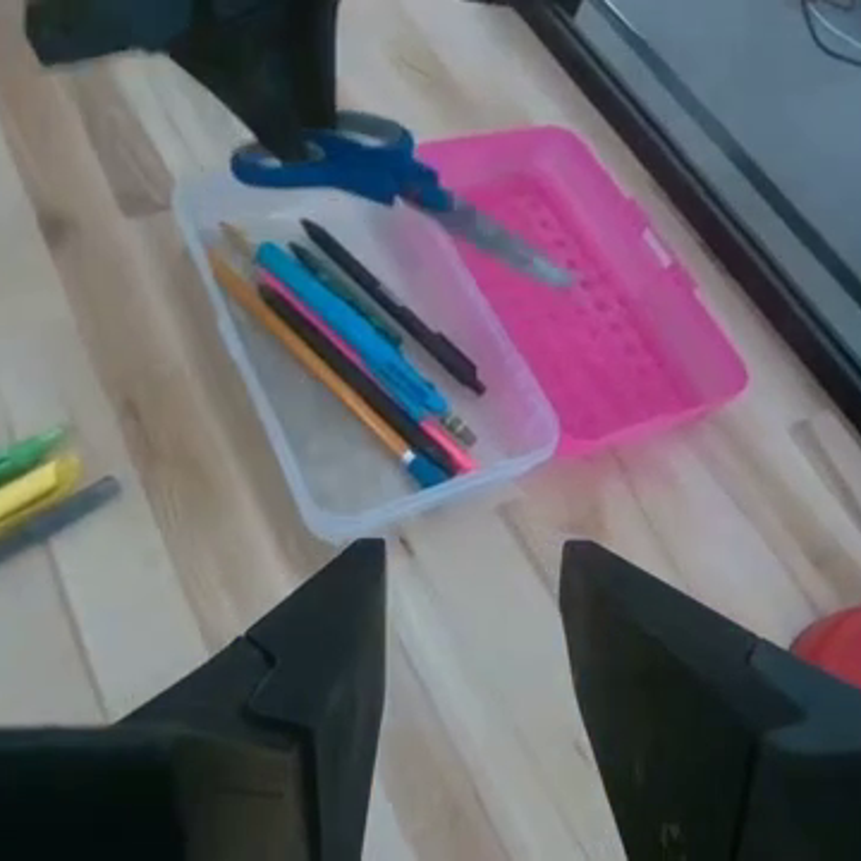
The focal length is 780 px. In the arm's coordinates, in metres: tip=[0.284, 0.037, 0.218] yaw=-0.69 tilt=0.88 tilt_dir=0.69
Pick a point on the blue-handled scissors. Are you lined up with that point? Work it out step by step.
Blue-handled scissors: pixel (343, 163)
Spot straight below the gripper: (292, 759)
Offset right in the picture ≈ -0.006 m (measured parallel to the ground, though from here the point appears right of the landing spot)
Offset up in the picture ≈ 0.230 m
Picture right, in the arm's axes = (cos(yaw), sin(yaw)) = (cos(-0.69), sin(-0.69)) = (0.771, -0.637)
Picture up, in the arm's axes = (-sin(yaw), cos(yaw)) = (0.637, 0.771)
Move = offset right × picture right + offset up × picture up = -0.006 × (0.771, -0.637) + 0.230 × (0.637, 0.771) = (0.142, 0.181) m
Target = tip + move = (0.284, 0.037) + (0.142, 0.181) = (0.426, 0.218) m
Distance to move = √(0.142² + 0.181²) = 0.230 m
Lined up (within 0.02 m)? 0.230 ≥ 0.02, so no
